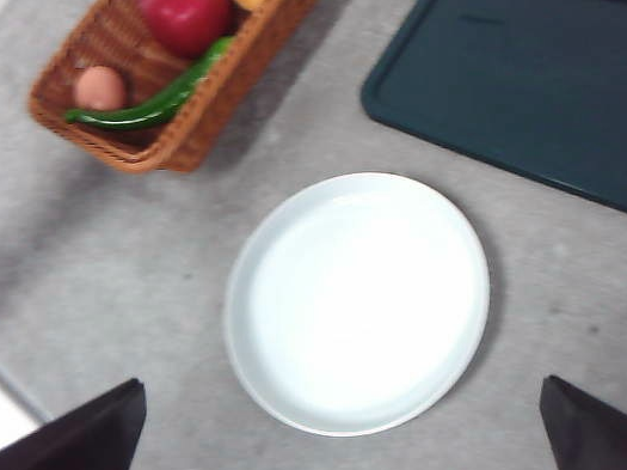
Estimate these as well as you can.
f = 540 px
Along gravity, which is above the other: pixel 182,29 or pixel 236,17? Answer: Pixel 182,29.
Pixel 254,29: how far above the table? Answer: 6.0 cm.
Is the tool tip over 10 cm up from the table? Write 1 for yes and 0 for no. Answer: 1.
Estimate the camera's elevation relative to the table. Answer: 35.3 cm.
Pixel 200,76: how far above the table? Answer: 6.1 cm.
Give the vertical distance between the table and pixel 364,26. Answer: 0.0 cm.
